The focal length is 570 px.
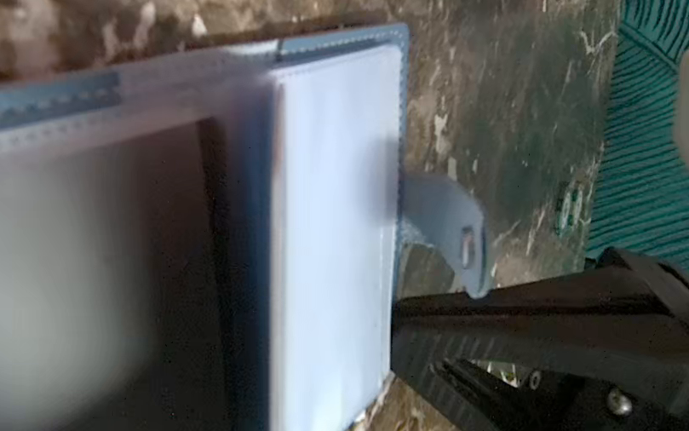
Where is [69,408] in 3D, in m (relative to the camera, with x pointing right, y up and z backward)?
(-0.038, -0.025, -0.075)

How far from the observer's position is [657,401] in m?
0.163

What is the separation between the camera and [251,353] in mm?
109

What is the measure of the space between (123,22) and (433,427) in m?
0.222

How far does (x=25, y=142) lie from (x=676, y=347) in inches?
6.50

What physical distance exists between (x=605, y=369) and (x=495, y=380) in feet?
0.135

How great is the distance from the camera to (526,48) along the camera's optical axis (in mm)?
298

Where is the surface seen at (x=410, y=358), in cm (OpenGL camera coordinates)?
(1.9, -4.0, -18.0)

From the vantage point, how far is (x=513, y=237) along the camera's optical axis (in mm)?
335

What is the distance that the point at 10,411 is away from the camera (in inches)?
2.64

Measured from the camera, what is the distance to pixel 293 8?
12.2 cm

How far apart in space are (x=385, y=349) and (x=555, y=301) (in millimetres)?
55

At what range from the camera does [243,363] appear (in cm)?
10.8

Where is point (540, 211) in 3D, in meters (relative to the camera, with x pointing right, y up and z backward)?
(0.123, 0.003, -0.394)

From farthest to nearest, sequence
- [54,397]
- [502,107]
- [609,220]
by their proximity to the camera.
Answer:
[609,220]
[502,107]
[54,397]

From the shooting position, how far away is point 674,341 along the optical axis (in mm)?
167

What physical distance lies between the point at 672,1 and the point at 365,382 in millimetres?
623

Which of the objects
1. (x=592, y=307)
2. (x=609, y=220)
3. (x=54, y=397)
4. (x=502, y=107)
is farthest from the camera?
(x=609, y=220)

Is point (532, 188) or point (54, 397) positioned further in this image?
point (532, 188)

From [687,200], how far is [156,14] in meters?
0.687

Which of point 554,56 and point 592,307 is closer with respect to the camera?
point 592,307

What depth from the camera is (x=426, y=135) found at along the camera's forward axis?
0.200m

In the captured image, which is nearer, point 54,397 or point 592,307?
point 54,397
